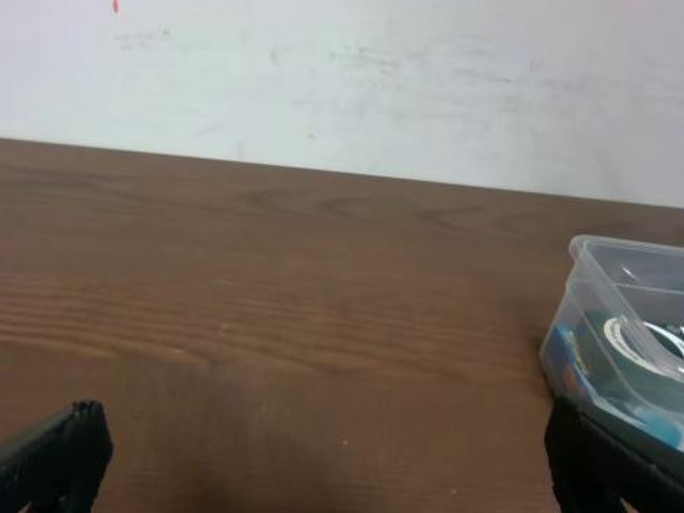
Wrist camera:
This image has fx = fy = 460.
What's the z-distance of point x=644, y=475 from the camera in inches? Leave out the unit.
2.7
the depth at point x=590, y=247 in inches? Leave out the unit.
12.6
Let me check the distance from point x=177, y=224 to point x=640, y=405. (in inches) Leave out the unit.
15.5
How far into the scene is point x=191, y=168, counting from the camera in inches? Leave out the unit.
21.7
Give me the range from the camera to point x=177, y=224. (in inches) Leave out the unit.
17.6
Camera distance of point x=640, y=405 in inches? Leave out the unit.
10.8
